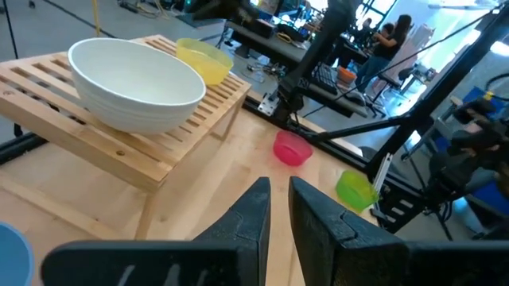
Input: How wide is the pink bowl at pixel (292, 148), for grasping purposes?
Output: 0.111 meters
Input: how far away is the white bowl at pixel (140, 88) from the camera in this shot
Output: 0.356 meters
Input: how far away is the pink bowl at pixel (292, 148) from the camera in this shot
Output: 0.747 meters
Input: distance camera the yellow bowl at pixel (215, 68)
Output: 0.501 meters
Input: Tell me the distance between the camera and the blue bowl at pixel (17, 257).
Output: 0.268 meters
